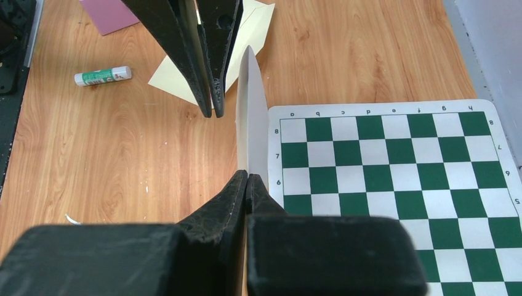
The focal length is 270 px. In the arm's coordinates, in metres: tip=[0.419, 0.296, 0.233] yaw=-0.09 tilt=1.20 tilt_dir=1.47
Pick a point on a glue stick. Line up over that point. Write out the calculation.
Glue stick: pixel (102, 76)
Where the gripper would land: (252, 212)
Offset right in the image ~ -0.235 m
Offset up in the image ~ 0.205 m
Image right, in the arm's axes = (cos(yaw), sin(yaw)) = (cos(-0.09), sin(-0.09)) = (0.996, -0.090)
Image up, in the arm's axes = (-sin(yaw), cos(yaw)) = (0.090, 0.996)
Move = offset right * image right + offset up * image up = -0.235 * (0.996, -0.090) + 0.205 * (0.090, 0.996) = (-0.216, 0.225) m
New position = tip + move = (0.419, 0.296) + (-0.216, 0.225) = (0.203, 0.521) m
Length of the move = sqrt((-0.216)**2 + 0.225**2) = 0.312 m
Lined up to begin with (within 0.02 m)? 0.312 >= 0.02, so no
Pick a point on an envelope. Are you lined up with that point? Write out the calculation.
Envelope: pixel (167, 79)
Where the gripper would land: (252, 212)
Offset right in the image ~ -0.137 m
Offset up in the image ~ 0.206 m
Image right, in the arm's axes = (cos(yaw), sin(yaw)) = (cos(-0.09), sin(-0.09)) = (0.996, -0.090)
Image up, in the arm's axes = (-sin(yaw), cos(yaw)) = (0.090, 0.996)
Move = offset right * image right + offset up * image up = -0.137 * (0.996, -0.090) + 0.206 * (0.090, 0.996) = (-0.118, 0.218) m
New position = tip + move = (0.419, 0.296) + (-0.118, 0.218) = (0.301, 0.514) m
Length of the move = sqrt((-0.118)**2 + 0.218**2) = 0.248 m
Lined up (within 0.02 m)? 0.248 >= 0.02, so no
